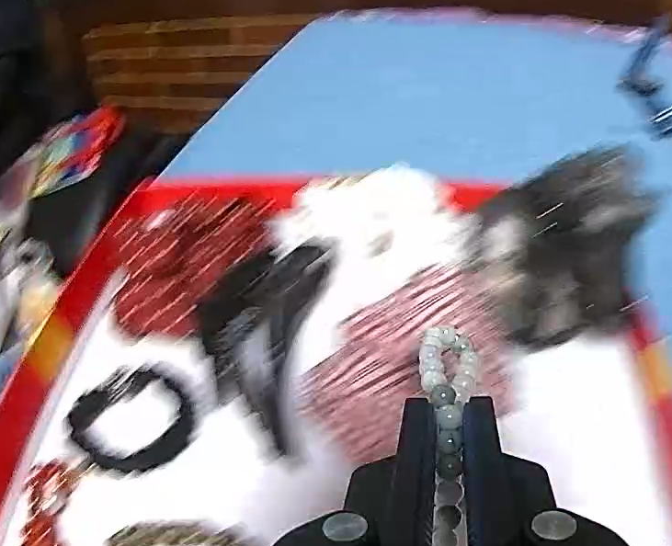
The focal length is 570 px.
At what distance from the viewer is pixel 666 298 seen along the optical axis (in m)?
0.260

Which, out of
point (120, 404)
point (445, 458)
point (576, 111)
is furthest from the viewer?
point (576, 111)

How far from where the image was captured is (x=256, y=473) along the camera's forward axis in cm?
20.3

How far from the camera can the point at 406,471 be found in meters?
0.096

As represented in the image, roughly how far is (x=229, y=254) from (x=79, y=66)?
42.93 inches

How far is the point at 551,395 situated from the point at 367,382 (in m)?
0.081

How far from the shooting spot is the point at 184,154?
0.435 m

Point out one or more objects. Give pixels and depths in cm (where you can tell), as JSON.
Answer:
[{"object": "pale green bead bracelet", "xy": [448, 361]}, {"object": "red-rimmed white tray", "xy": [653, 338], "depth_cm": 20.3}, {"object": "dark bow", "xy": [565, 242], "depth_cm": 21.9}]

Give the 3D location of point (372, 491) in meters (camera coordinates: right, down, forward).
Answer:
(0.005, 0.039, 0.095)

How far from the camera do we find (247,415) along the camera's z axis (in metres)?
0.222

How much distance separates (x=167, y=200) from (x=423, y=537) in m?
0.280

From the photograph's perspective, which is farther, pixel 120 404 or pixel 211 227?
pixel 211 227

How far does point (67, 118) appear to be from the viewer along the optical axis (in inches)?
41.82

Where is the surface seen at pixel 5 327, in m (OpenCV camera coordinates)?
(-0.495, 0.079, 0.729)

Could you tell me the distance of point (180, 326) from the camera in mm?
248

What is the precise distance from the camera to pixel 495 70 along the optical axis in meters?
0.526

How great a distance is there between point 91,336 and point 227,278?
0.284 feet

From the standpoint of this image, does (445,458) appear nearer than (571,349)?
Yes
